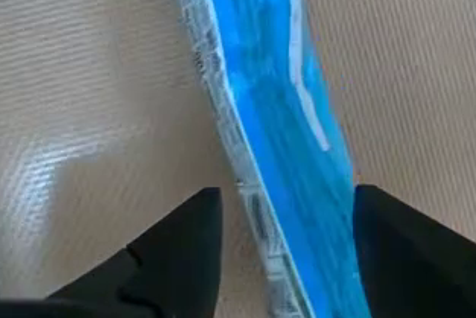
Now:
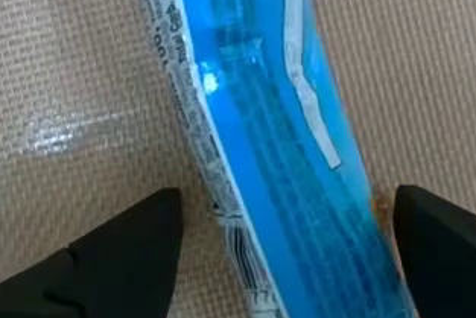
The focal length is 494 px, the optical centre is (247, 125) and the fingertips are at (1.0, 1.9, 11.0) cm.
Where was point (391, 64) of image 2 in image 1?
[368, 79]
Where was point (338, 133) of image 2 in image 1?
[328, 125]
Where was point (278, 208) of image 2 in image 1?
[285, 178]
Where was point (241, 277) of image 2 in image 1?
[256, 231]
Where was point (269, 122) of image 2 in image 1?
[279, 116]
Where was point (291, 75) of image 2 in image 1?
[294, 83]
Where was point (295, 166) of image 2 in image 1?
[298, 149]
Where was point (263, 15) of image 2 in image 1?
[275, 40]
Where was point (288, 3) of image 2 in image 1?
[292, 31]
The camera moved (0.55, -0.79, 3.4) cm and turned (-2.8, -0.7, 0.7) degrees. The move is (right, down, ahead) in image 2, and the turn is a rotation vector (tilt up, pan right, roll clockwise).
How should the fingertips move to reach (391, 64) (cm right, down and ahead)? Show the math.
Same point in image 1: (368, 79)
Lens distortion: small, but the shift is too small to rely on once the turn is undone
Depth by eye ≈ 11.1 cm
Right of the camera = (x - centre x) * depth / focal length = (391 - 247) * 11.1 / 494 = 3.2 cm
Down from the camera = (y - centre y) * depth / focal length = (64 - 125) * 11.1 / 494 = -1.4 cm
Offset = (right, down, depth) - fingertips = (3.2, -1.4, 11.1) - (1.0, 1.9, 11.0) = (2.2, -3.3, 0.1) cm
Between the fingers? no
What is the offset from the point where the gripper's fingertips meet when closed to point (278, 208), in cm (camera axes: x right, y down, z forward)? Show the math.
Same point in image 1: (285, 178)
Lens distortion: small
Corrected for the turn = (285, 178) rotated by (2.8, 0.7, -0.7) degrees = (291, 153)
Parallax in y = 153 - 208 = -55 px
Pixels from centre = 153 - 125 = 28 px
Depth = (focal length * move down - pixels from centre * move ahead) / parallax = (494 * (-0.79) - 28 * 3.4) / (-55) = (-390.26 - 95.2) / (-55) = -485.46 / (-55) = 8.8 cm
Right of the camera = (x - centre x) * depth / focal length = (278 - 247) * 8.8 / 494 = 0.6 cm
Down from the camera = (y - centre y) * depth / focal length = (208 - 125) * 8.8 / 494 = 1.5 cm
Offset = (right, down, depth) - fingertips = (0.6, 1.5, 8.8) - (1.0, 1.9, 11.0) = (-0.4, -0.4, -2.2) cm
Between the fingers? maybe
